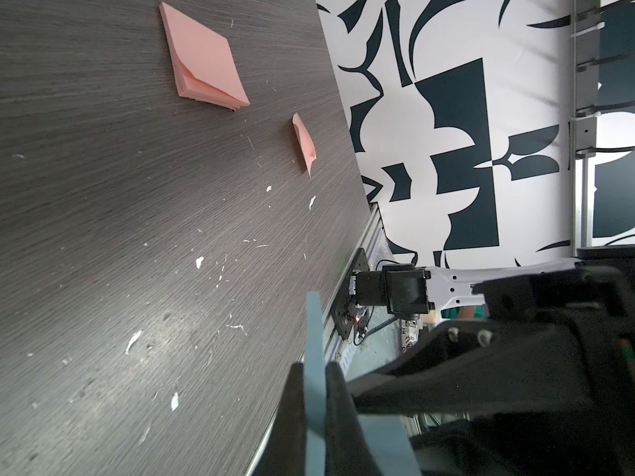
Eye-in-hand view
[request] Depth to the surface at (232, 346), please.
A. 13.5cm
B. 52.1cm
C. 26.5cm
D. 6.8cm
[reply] C
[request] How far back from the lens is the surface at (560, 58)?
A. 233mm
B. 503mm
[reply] B
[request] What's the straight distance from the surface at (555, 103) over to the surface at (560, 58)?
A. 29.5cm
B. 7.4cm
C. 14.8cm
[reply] B
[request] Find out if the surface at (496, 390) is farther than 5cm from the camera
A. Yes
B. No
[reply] A
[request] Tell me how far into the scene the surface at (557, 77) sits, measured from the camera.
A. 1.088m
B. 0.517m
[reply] B
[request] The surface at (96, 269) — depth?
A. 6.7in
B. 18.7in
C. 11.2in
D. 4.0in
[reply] A
